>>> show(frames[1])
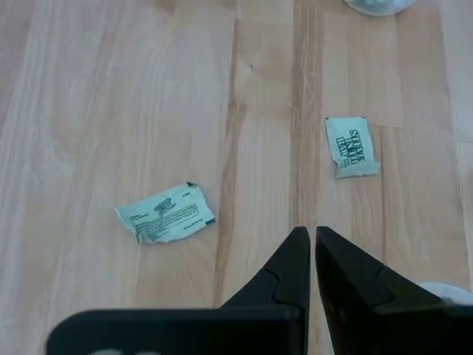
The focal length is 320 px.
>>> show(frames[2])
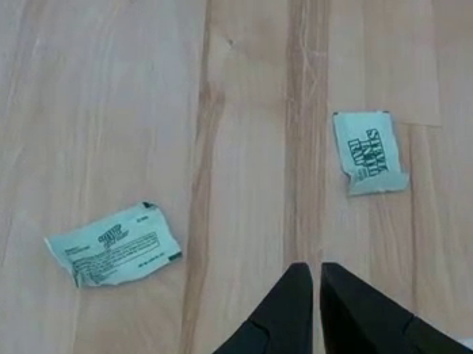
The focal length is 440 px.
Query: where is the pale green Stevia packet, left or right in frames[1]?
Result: Right.
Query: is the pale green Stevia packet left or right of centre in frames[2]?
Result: Left.
